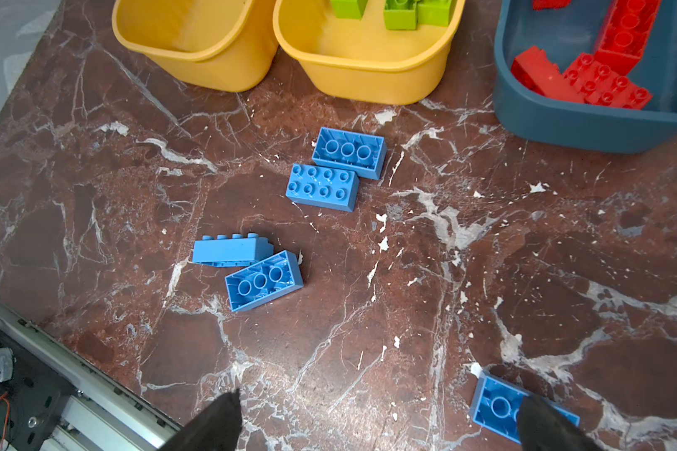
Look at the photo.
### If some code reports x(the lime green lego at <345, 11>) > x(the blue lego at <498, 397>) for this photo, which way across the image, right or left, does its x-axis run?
left

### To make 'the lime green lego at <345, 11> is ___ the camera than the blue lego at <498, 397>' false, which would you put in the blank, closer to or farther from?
closer to

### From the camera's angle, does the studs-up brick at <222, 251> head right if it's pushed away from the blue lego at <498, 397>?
no

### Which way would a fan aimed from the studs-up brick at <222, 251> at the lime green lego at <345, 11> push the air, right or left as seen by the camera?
right

